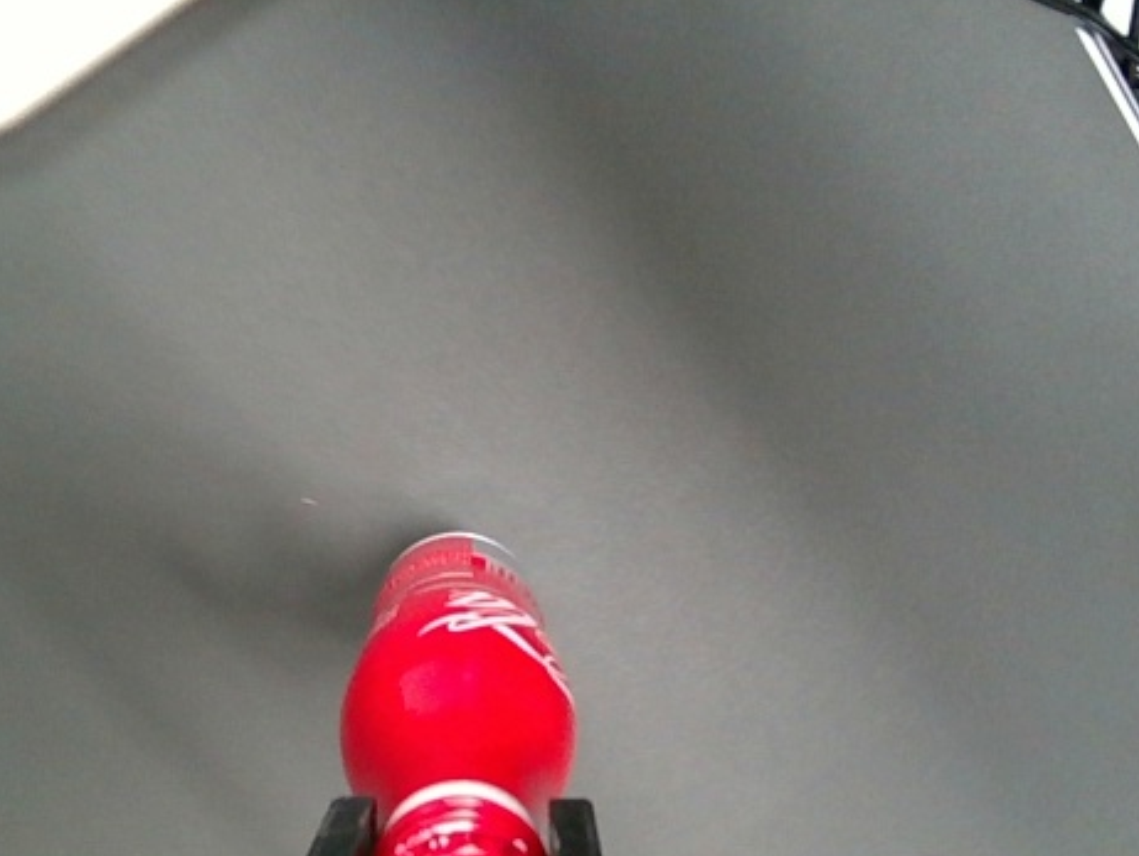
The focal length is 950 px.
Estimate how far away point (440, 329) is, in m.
0.325
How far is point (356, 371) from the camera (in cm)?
32.1
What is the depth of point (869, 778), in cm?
37.4
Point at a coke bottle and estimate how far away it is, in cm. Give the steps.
Pixel: (454, 758)
Edge pixels: (346, 777), (568, 777)
Span in pixels = 568 − 346 = 222 px
Real span ≈ 3.9 cm
Depth = focal length × real span / span in pixels = 950 × 3.9 / 222 = 16.7 cm
